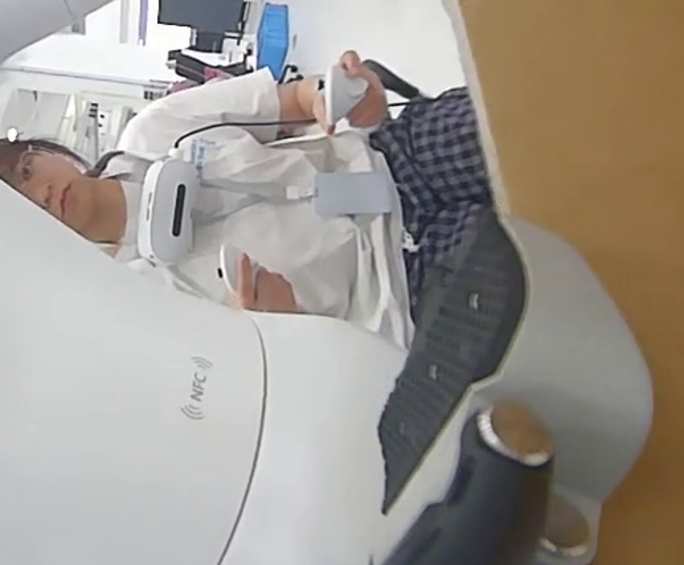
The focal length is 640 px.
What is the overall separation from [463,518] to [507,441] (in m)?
0.010

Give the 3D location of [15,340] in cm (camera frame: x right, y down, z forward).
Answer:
(-17.1, 3.4, 30.8)

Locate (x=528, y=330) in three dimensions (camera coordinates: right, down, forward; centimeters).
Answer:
(2.2, 0.6, 8.9)

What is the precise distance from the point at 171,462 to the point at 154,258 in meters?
0.611

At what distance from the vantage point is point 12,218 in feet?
1.105

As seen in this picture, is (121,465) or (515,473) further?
(121,465)

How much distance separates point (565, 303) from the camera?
93 millimetres

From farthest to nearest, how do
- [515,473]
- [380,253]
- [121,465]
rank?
[380,253] → [121,465] → [515,473]

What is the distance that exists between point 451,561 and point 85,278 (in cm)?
32.6

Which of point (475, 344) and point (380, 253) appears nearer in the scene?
point (475, 344)

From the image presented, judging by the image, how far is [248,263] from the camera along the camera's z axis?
902 millimetres

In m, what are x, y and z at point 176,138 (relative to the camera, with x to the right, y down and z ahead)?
(-0.264, -0.228, 0.981)

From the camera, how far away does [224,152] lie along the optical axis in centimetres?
92.8

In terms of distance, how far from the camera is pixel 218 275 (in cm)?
92.3

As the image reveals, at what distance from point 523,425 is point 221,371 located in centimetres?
31.1

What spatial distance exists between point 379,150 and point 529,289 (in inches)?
36.95

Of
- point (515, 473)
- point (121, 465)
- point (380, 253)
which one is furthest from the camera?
point (380, 253)

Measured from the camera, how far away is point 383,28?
3.024 m

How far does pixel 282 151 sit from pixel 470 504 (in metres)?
0.910

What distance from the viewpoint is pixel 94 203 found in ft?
3.128

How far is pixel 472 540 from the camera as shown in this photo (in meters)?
0.074

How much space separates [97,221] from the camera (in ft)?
3.156

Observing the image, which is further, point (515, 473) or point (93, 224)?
point (93, 224)
